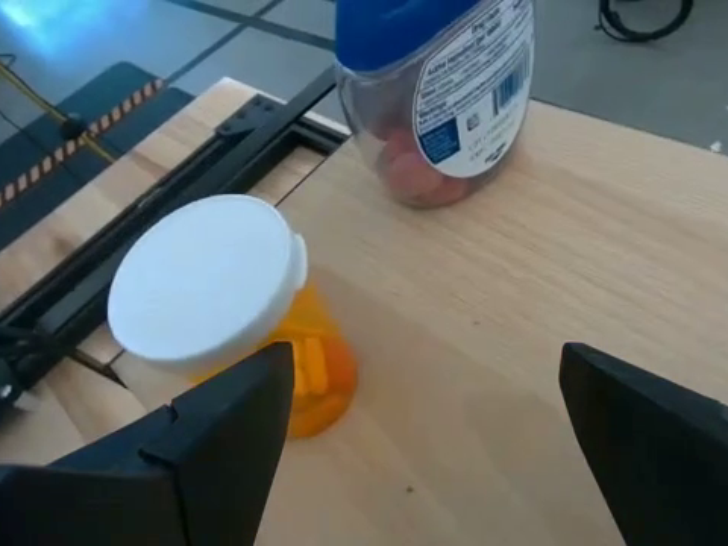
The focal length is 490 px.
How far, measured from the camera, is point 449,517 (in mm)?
132

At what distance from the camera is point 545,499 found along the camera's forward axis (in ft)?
0.420

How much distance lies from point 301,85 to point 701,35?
1.475 meters

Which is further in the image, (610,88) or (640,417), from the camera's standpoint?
(610,88)

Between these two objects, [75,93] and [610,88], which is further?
[75,93]

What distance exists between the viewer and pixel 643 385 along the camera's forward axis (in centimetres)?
8.0

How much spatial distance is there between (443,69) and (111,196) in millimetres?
465

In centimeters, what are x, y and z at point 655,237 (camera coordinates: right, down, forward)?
(9.9, -1.2, 16.2)

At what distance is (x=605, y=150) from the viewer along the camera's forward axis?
18.8 centimetres

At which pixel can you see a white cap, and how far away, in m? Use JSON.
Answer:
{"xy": [208, 310], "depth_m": 0.110}

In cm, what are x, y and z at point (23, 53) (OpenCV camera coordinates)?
(-206.0, -132.9, 307.2)

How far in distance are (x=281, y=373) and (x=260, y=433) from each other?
1.3 centimetres

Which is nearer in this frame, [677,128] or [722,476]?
[722,476]

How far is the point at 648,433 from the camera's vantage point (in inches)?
2.96

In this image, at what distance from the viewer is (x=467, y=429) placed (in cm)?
14.4

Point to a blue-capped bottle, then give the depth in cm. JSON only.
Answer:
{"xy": [434, 91], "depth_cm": 15.2}

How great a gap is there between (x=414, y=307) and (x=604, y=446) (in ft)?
0.297

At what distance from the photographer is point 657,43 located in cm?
165.8

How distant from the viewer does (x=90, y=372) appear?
1.294 feet
